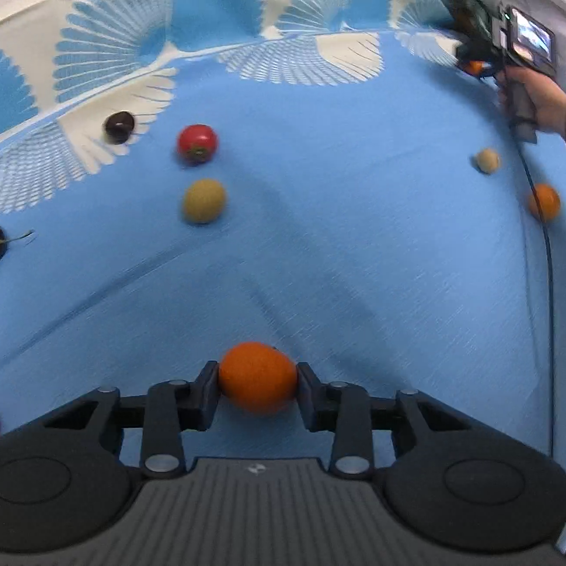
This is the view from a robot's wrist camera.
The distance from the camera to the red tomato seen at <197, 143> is twenty-one centimetres.
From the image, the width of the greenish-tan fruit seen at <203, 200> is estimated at three centimetres.
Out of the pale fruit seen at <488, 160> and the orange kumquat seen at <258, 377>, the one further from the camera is the pale fruit.
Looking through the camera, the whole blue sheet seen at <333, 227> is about twenty centimetres away.
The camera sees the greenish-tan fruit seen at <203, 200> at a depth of nineteen centimetres.
